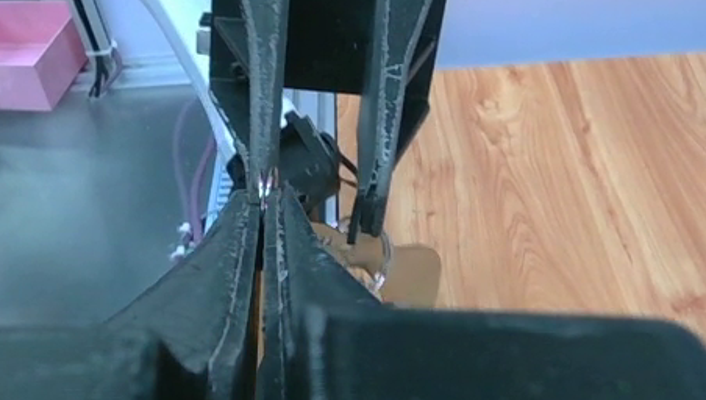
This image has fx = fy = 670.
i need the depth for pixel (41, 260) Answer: 63.9 centimetres
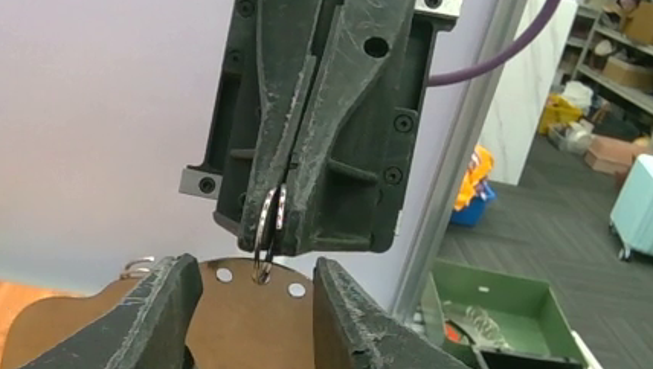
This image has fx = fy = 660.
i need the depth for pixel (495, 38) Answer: 81.0 centimetres
